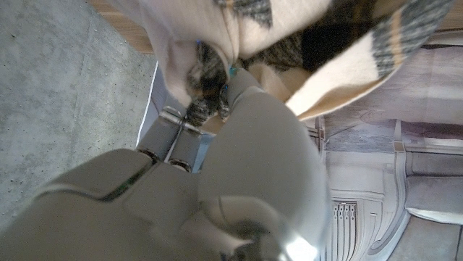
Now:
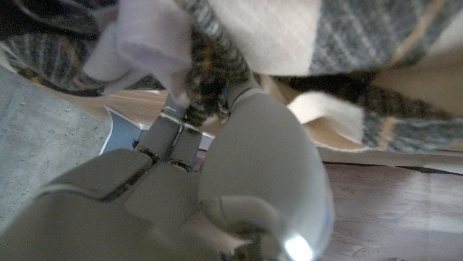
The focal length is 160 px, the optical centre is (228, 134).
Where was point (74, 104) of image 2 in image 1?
[125, 36]
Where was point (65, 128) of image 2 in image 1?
[121, 59]
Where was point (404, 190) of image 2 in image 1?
[408, 65]
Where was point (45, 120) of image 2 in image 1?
[109, 48]
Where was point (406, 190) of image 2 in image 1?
[410, 65]
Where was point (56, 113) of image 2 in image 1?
[114, 44]
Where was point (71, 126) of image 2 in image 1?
[125, 58]
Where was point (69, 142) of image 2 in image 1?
[124, 72]
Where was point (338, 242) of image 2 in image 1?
[348, 110]
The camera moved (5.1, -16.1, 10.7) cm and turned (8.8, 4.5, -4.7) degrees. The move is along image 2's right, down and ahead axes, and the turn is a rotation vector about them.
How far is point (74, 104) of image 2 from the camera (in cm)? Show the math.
Same point in image 1: (125, 36)
Lens distortion: small, but non-square pixels can throw off triangulation
Estimated depth ≈ 41.1 cm
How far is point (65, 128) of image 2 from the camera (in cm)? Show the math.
Same point in image 1: (121, 59)
Lens distortion: small, but non-square pixels can throw off triangulation
Estimated depth ≈ 41.6 cm
